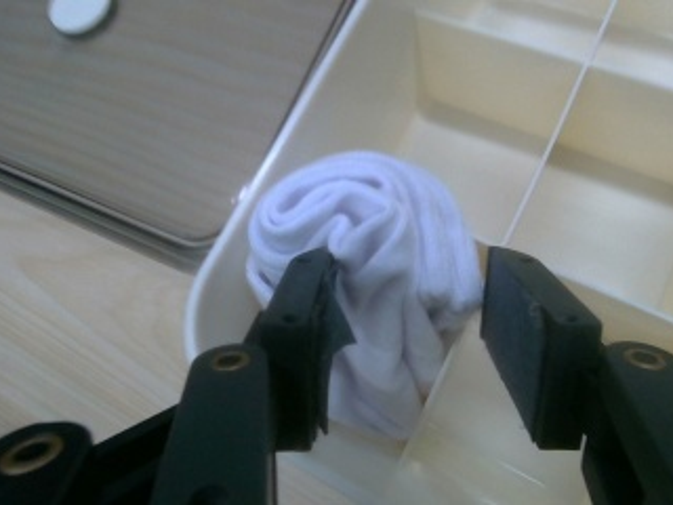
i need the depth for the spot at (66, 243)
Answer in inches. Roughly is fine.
Around 9 in.

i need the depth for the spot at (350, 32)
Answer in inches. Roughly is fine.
Around 5 in.

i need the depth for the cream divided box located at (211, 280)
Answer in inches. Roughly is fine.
Around 4 in.

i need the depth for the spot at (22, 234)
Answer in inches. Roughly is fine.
Around 9 in.

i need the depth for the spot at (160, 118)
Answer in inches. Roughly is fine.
Around 9 in.

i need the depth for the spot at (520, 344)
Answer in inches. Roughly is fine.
Around 3 in.

